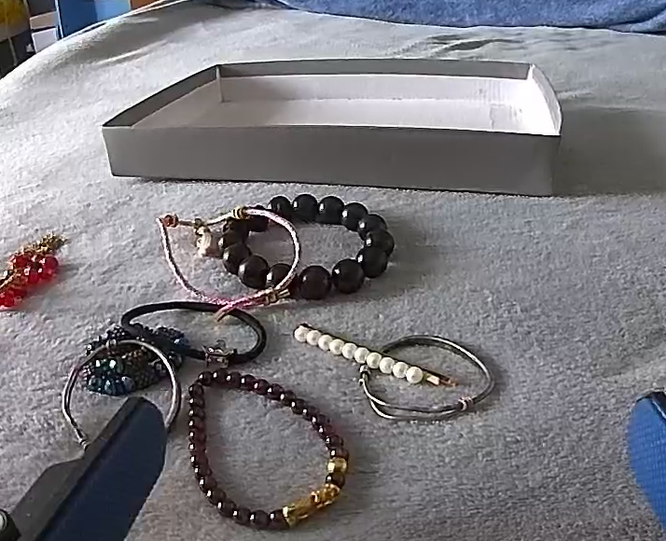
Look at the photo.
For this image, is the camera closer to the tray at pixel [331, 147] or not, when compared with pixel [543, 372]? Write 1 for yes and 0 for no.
0
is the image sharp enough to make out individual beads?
Yes, most of the beads can be picked out, though the image is a bit soft and grainy.
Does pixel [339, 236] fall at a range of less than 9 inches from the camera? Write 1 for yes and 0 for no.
0
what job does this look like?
Probably sorting jewellery into a box
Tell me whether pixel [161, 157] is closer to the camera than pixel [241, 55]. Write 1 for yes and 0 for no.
1
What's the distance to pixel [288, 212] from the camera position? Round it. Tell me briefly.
12 inches from the camera.
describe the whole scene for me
Several bracelets and a pearl-studded hair pin lie on a soft grey cloth, with an open, shallow box behind them. Some of the bracelets overlap, and there is a cluster of red beads at the left edge. Blue-padded gripper jaws show at the lower left and right.
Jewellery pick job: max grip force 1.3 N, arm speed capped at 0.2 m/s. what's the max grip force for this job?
The max grip force is 1.3 N.
